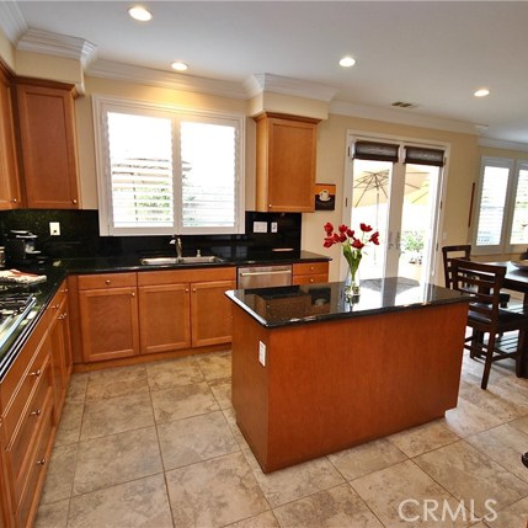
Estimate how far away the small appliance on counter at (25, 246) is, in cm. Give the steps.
Opposite edges: (6, 250), (40, 250)
Actual size: about 27.9 cm
Size in pixels = 40 - 6 = 34 px
Focal length: about 350 px
Depth = focal length * actual size / size in pixels = 350 * 27.9 / 34 = 287.2 cm
